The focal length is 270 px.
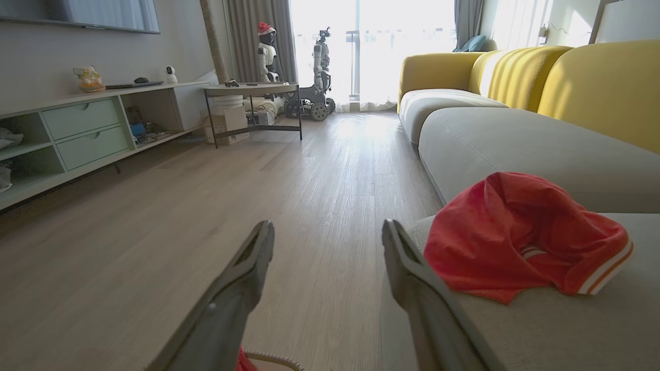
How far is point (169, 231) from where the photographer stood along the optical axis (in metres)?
1.12

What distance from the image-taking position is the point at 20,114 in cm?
106.9

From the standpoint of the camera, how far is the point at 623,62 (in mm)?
962

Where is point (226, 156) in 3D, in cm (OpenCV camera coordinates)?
(-77.2, -21.2, 202.6)

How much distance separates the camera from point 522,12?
2.18m

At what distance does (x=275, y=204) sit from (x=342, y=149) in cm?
93.0

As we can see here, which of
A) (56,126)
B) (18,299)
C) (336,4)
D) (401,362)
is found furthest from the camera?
(336,4)

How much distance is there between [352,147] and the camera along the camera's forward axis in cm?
212.8

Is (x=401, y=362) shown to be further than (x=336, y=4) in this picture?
No

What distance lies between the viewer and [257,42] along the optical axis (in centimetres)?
339.1

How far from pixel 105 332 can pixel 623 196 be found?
1.27 meters

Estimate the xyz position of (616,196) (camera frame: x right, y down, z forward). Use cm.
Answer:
(61.6, 2.4, 58.0)

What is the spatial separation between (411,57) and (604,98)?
1847 mm

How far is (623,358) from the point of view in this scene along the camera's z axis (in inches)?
9.10

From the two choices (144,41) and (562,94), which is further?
(144,41)

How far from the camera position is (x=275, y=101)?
3350 millimetres

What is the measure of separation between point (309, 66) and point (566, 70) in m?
2.92

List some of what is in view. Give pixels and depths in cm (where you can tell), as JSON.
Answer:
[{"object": "low cabinet", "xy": [78, 135], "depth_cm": 133.0}, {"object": "small table", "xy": [257, 91]}]
